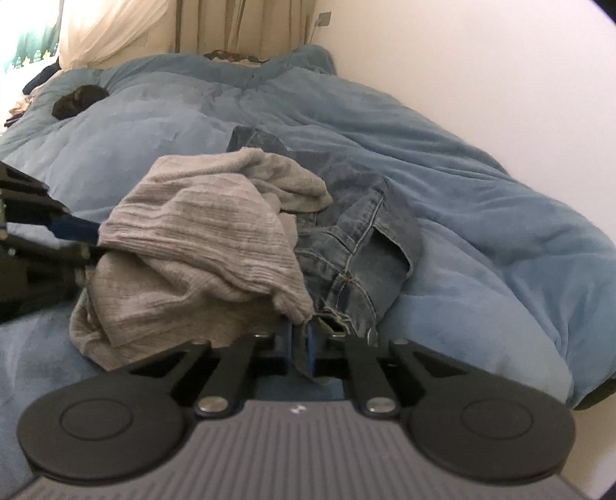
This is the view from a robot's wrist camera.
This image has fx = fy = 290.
**which is nearer, point column 444, row 118 or point column 426, row 477**
point column 426, row 477

**What distance separates point column 253, row 25 from the camera in mm? Just the number.**
1247

**camera to point column 403, row 170 distance pls
Give it in mm. Just the number.**
512

